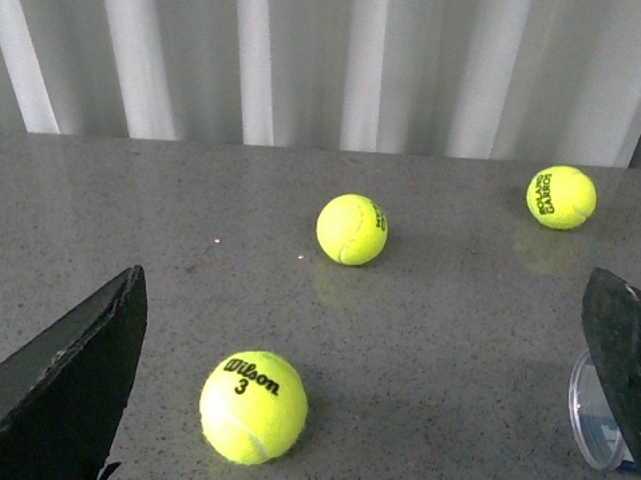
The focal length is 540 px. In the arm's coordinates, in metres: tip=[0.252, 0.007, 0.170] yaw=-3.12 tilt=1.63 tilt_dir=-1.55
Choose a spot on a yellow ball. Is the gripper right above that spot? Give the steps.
Yellow ball: pixel (253, 404)
Spot straight below the gripper: below the image
Error right in the image ≈ -0.039 m
Error up in the image ≈ 0.147 m
Image right, in the arm's axes = (cos(yaw), sin(yaw)) = (cos(-3.12), sin(-3.12)) = (-1.000, -0.022)
Image up, in the arm's axes = (-sin(yaw), cos(yaw)) = (0.022, -1.000)
Move = error right × image right + error up × image up = -0.039 × (-1.000, -0.022) + 0.147 × (0.022, -1.000) = (0.042, -0.146) m
Target = tip + move = (0.252, 0.007) + (0.042, -0.146) = (0.294, -0.139) m
Length of the move = √(0.042² + (-0.146)²) = 0.152 m
Lined up (within 0.02 m)? 0.152 ≥ 0.02, so no
